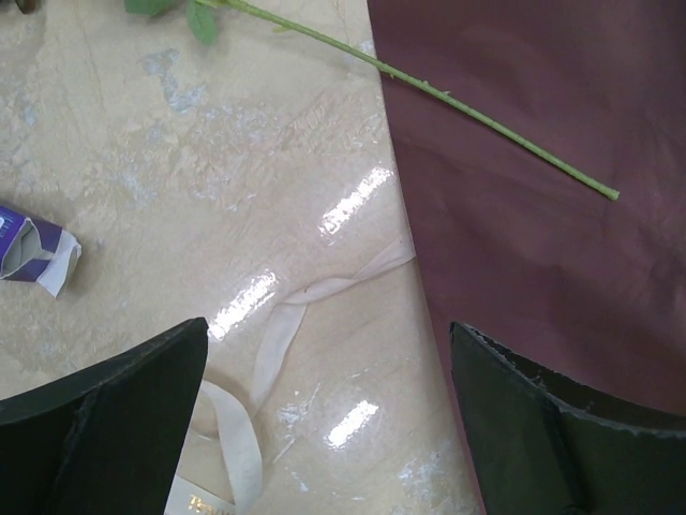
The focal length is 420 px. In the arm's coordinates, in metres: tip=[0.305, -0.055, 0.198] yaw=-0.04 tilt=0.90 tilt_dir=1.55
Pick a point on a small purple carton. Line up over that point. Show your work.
Small purple carton: at (39, 252)
Where the gripper would land: (341, 305)
Gap right in the picture ≈ -0.221 m
Gap up in the picture ≈ 0.037 m
Picture right, in the arm's axes = (cos(yaw), sin(yaw)) = (cos(-0.04), sin(-0.04)) = (0.999, -0.040)
Picture up, in the arm's axes = (-sin(yaw), cos(yaw)) = (0.040, 0.999)
Move = gap right × picture right + gap up × picture up = -0.221 × (0.999, -0.040) + 0.037 × (0.040, 0.999) = (-0.219, 0.046) m
Target = tip + move = (0.305, -0.055) + (-0.219, 0.046) = (0.086, -0.009) m
Distance to move = √((-0.219)² + 0.046²) = 0.224 m
Lined up already (within 0.02 m)? 0.224 ≥ 0.02, so no
